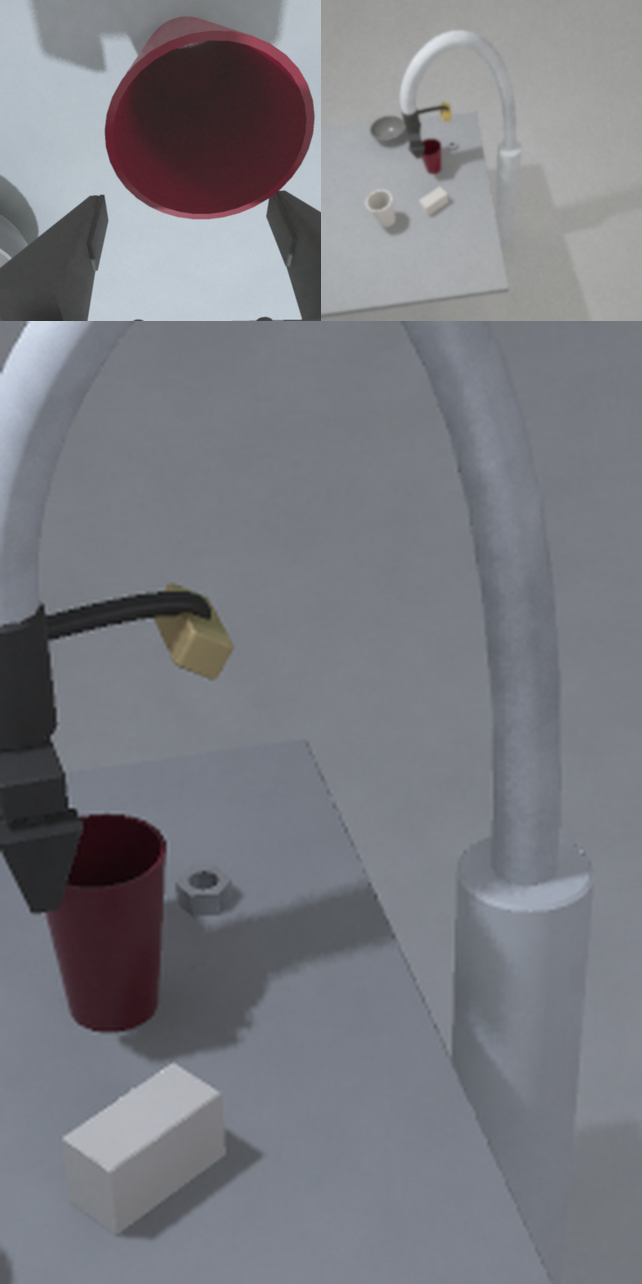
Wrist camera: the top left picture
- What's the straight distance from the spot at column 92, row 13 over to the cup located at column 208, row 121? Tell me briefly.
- 9.9 cm
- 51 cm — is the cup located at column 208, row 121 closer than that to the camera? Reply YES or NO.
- YES
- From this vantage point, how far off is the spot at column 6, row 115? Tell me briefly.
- Roughly 24.3 cm.
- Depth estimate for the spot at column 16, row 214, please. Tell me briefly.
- Close to 29.1 cm.
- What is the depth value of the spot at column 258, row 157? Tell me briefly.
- Roughly 15.5 cm.
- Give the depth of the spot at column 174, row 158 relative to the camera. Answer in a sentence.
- Its depth is about 17.5 cm.
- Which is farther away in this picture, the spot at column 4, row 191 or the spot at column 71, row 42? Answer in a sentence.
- The spot at column 4, row 191 is the more distant one.
